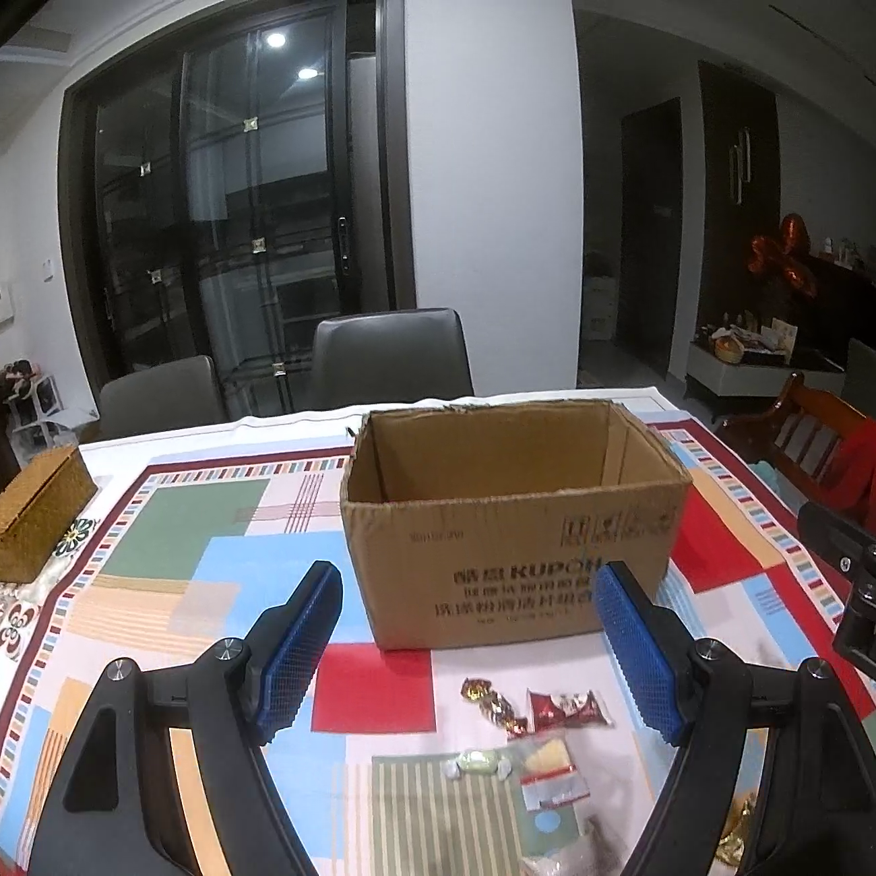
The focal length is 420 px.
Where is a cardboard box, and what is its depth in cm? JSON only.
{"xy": [482, 521], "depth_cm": 24.1}
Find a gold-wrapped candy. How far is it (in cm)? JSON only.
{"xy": [478, 691], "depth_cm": 26.9}
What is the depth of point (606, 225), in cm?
302.0
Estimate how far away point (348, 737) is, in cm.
24.2
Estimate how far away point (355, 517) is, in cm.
23.5
